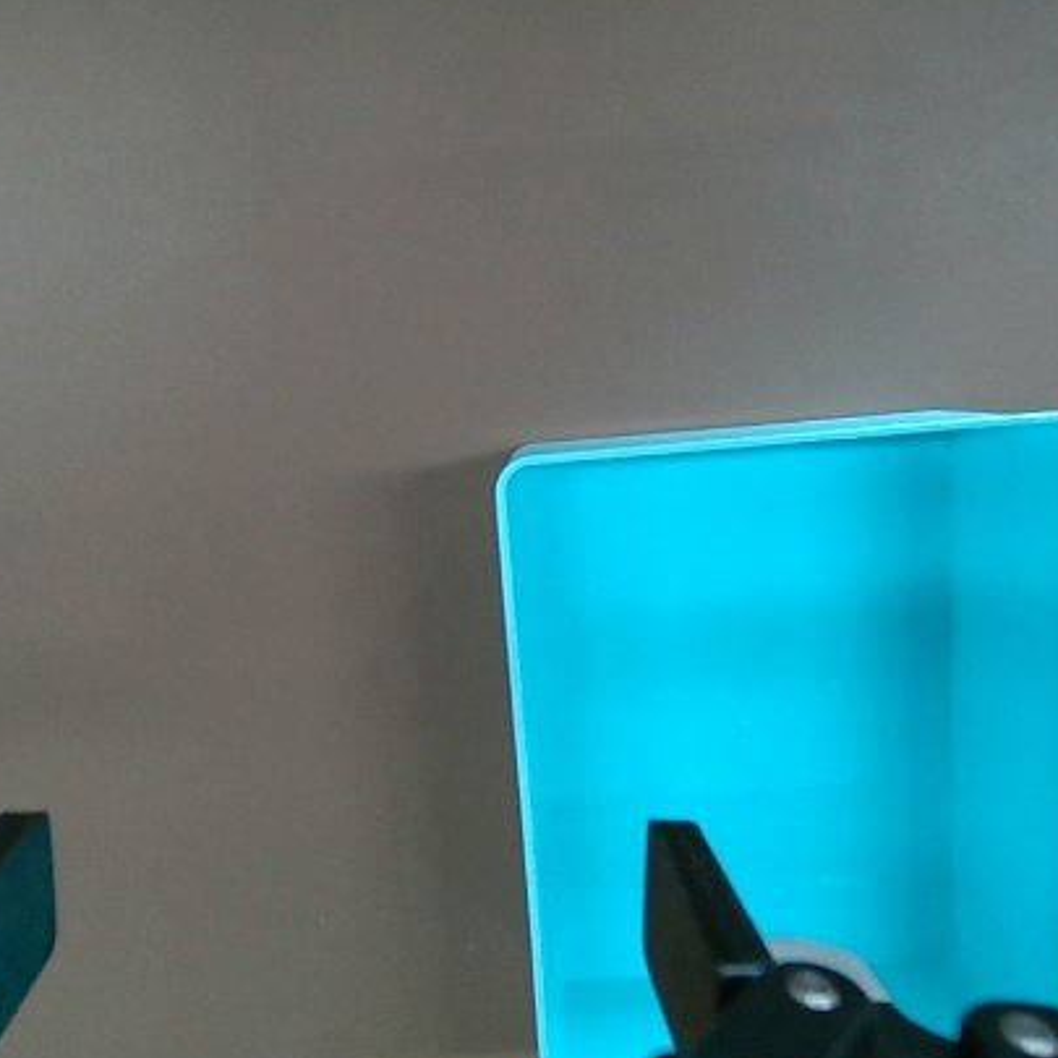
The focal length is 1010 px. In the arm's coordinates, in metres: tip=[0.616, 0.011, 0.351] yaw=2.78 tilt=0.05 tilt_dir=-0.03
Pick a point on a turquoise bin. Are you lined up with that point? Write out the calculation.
Turquoise bin: at (803, 638)
Spot straight below the gripper: (429, 500)
Error right in the image ~ 0.189 m
Error up in the image ~ -0.074 m
Image right, in the arm's axes = (cos(yaw), sin(yaw)) = (cos(2.78), sin(2.78)) = (-0.935, 0.354)
Image up, in the arm's axes = (-sin(yaw), cos(yaw)) = (-0.354, -0.935)
Move = error right * image right + error up * image up = 0.189 * (-0.935, 0.354) + (-0.074) * (-0.354, -0.935) = (-0.151, 0.136) m
Goal = tip + move = (0.616, 0.011) + (-0.151, 0.136) = (0.465, 0.147) m
Length of the move = sqrt((-0.151)**2 + 0.136**2) = 0.203 m
Lined up (within 0.02 m)? 0.203 >= 0.02, so no
